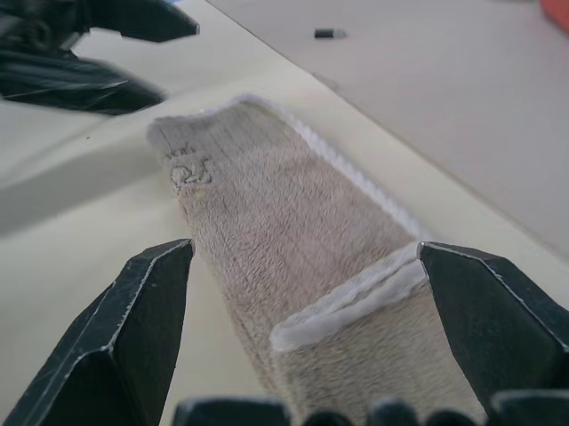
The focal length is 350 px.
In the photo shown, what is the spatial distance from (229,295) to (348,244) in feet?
0.208

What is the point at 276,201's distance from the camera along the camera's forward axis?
203 mm

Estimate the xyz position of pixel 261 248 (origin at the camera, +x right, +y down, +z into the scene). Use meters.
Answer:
(-0.009, 0.019, 0.181)

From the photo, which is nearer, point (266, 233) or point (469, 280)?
point (469, 280)

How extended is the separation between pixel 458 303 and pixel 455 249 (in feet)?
0.043

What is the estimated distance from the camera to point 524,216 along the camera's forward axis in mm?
198

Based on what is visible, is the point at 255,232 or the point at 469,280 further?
the point at 255,232

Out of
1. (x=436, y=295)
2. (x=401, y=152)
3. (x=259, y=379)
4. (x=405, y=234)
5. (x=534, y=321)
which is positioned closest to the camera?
(x=534, y=321)

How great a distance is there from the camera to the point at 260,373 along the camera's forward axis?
14.0 cm

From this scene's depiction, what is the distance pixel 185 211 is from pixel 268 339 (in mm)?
94

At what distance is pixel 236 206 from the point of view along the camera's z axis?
20.3 centimetres

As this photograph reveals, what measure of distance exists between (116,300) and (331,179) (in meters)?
0.167

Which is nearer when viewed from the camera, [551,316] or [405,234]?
[551,316]

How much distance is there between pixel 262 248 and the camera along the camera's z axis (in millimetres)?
180

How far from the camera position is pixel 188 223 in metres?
0.200

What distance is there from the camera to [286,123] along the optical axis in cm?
26.2

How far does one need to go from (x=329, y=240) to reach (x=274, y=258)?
2.9 centimetres

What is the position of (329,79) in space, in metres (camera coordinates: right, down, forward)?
(0.044, -0.118, 0.311)

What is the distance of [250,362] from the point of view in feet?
0.472

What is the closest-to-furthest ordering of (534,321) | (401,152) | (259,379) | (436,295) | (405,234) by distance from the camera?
(534,321) < (436,295) < (259,379) < (405,234) < (401,152)

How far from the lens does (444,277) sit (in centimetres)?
8.9

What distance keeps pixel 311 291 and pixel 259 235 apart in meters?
0.045

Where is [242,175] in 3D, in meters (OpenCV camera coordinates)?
(-0.023, -0.023, 0.219)
